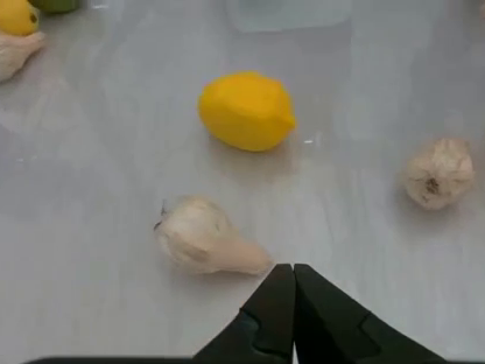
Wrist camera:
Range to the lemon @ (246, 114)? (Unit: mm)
The camera sees the lemon @ (246, 114) at a depth of 239 mm.

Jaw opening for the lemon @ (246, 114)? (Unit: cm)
For the lemon @ (246, 114), the width is 6.0 cm.

